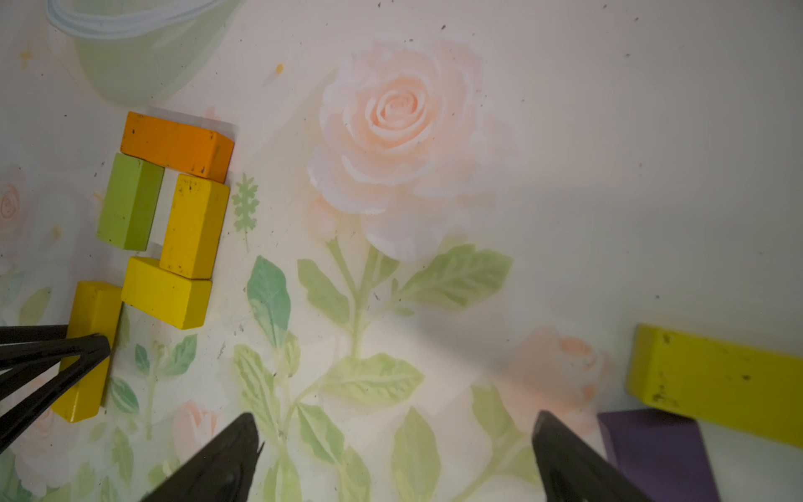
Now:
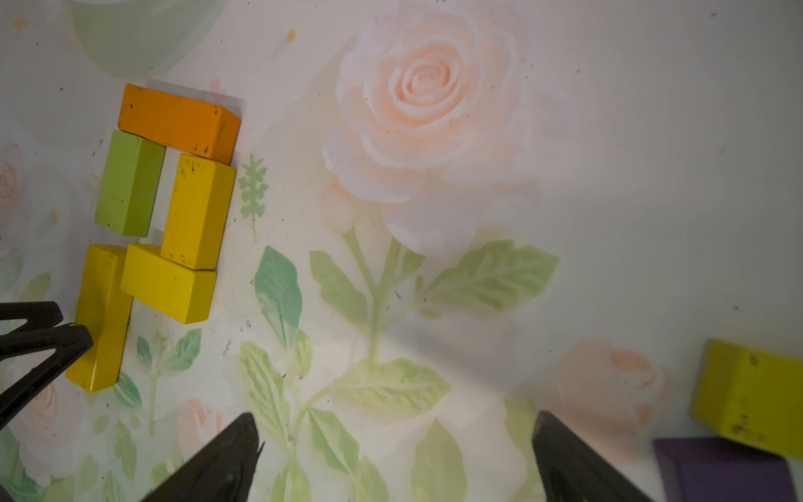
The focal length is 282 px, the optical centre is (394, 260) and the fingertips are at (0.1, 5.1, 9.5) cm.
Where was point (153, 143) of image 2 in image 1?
[153, 164]
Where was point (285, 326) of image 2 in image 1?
[275, 329]
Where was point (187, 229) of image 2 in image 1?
[185, 242]
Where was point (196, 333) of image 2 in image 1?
[192, 339]
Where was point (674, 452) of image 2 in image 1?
[611, 422]
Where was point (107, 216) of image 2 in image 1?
[109, 232]
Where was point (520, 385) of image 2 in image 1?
[484, 372]
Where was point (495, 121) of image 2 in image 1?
[456, 143]
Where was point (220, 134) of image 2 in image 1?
[215, 156]
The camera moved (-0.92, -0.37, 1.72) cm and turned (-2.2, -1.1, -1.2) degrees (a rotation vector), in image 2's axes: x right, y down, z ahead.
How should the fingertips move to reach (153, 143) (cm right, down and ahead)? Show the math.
In image 1: (153, 164)
Lens distortion: small
With the camera's turn undone = (153, 164) rotated by (2.2, 1.1, 1.2) degrees = (161, 148)
Disparity in x = 161 − 153 = 8 px, too small to triangulate
Estimated depth ≈ 18.3 cm
Right of the camera ≈ -15.7 cm
Down from the camera ≈ -7.1 cm
From the fingertips = (right, down, depth) − fingertips = (-15.7, -7.1, 18.3) − (0.1, 5.1, 9.5) = (-15.8, -12.2, 8.8) cm
Would the fingertips close on that exact spot? no
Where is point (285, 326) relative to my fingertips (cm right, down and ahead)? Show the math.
In image 1: (275, 329)
Lens distortion: small, but non-square pixels can throw off triangulation
Estimated depth ≈ 16.1 cm
Right of the camera ≈ -6.2 cm
Down from the camera ≈ 3.5 cm
From the fingertips = (right, down, depth) − fingertips = (-6.2, 3.5, 16.1) − (0.1, 5.1, 9.5) = (-6.3, -1.6, 6.6) cm
Would the fingertips close on that exact spot? no
